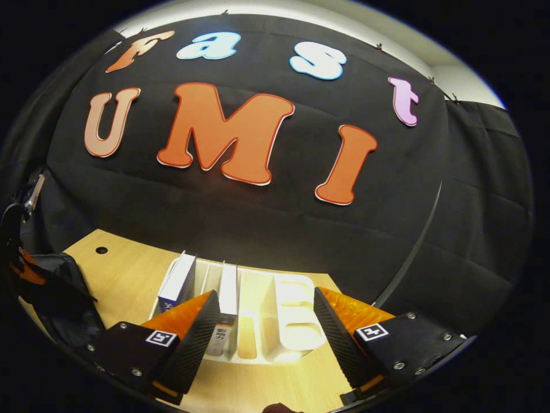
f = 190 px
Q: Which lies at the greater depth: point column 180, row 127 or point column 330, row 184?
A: point column 330, row 184
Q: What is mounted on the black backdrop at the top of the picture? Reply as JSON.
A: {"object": "large colourful cut-out letters"}
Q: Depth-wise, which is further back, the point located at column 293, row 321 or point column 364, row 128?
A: point column 364, row 128
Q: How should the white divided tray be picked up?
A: Grip it gently by a side wall and keep it level as you lift.
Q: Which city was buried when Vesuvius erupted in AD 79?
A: Pompeii was buried by the eruption of Vesuvius in AD 79.
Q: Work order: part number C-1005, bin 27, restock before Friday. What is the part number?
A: The part number is C-1005.
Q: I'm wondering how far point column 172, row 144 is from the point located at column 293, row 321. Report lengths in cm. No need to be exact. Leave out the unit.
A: 60
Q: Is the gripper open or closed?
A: It is open.
